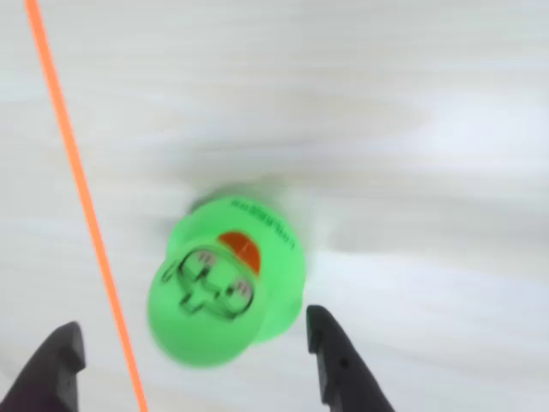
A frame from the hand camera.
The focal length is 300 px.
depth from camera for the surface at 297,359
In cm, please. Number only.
16.0
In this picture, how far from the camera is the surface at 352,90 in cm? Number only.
12.3
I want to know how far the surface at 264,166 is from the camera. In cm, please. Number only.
14.2
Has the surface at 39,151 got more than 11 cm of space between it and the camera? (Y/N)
Y
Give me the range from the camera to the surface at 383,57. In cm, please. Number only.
11.7
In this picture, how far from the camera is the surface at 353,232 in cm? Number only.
13.5
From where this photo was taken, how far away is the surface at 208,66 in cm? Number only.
14.3
